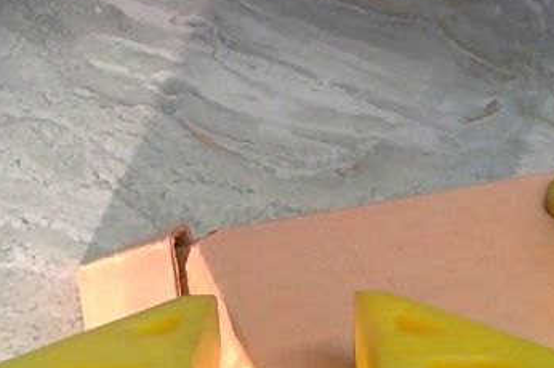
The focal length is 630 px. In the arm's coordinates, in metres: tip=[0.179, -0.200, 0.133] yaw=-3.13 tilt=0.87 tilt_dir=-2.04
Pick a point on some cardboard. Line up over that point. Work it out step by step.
Cardboard: at (477, 252)
Spot straight below the gripper: (259, 325)
Error right in the image: about 0.052 m
Error up in the image: about 0.013 m
Image right, in the arm's axes = (cos(yaw), sin(yaw)) = (cos(-3.13), sin(-3.13)) = (-1.000, -0.012)
Image up, in the arm's axes = (-sin(yaw), cos(yaw)) = (0.012, -1.000)
Move = error right * image right + error up * image up = 0.052 * (-1.000, -0.012) + 0.013 * (0.012, -1.000) = (-0.052, -0.014) m
Target = tip + move = (0.179, -0.200) + (-0.052, -0.014) = (0.127, -0.214) m
Length of the move = sqrt((-0.052)^2 + (-0.014)^2) = 0.054 m
Lined up before moving (within 0.02 m)? 0.054 >= 0.02, so no
